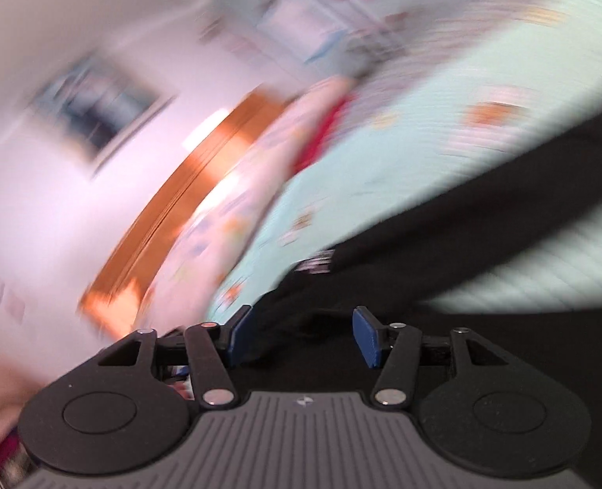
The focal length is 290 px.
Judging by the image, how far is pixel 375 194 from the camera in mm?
551

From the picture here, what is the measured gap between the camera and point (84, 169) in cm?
123.1

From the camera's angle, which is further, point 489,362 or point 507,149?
point 507,149

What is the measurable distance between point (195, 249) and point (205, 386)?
942 mm

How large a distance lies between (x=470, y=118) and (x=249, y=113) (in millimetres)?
1577

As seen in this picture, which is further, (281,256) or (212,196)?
(212,196)

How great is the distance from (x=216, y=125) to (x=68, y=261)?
1122 millimetres

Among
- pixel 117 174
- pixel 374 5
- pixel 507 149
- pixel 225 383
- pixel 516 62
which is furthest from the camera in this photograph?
pixel 374 5

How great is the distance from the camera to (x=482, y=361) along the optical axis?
6.9 cm

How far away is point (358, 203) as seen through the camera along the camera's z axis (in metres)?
0.596

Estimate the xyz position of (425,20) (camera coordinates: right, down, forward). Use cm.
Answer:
(90.7, -165.8, 154.6)

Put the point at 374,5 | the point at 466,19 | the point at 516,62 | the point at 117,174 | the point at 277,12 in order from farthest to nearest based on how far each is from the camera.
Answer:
1. the point at 277,12
2. the point at 374,5
3. the point at 117,174
4. the point at 466,19
5. the point at 516,62

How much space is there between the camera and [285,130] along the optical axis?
1265 mm

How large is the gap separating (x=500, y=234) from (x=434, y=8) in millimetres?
2215

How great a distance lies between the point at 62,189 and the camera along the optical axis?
1141mm

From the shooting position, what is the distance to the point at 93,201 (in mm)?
1232

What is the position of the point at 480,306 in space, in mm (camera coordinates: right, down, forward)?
(162, 56, 224)

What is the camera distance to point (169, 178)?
136.2 centimetres

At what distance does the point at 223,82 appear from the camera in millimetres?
1855

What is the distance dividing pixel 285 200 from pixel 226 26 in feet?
6.952

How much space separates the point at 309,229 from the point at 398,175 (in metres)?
0.280

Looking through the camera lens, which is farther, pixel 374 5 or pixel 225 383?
pixel 374 5

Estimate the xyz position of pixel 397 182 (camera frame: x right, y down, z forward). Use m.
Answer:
(0.175, -0.114, 0.505)
